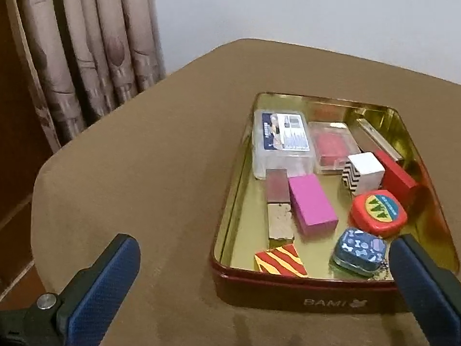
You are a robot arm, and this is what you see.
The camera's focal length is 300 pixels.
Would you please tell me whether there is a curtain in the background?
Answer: Yes, there is.
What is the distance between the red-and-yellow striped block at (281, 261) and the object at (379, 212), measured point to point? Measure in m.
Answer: approximately 0.108 metres
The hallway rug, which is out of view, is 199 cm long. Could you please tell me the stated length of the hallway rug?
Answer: 199 cm
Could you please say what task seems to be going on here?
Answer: Possibly picking up or sorting small items.
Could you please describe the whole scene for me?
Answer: A shiny gold-coloured tray with a dark red-brown rim sits on a brown surface, holding small boxes, blocks and patterned containers. Two dark blue gripper fingers reach in from the lower edges of the view. Behind the surface are a patterned curtain and a pale wall.
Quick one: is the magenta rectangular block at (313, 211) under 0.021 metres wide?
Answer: no
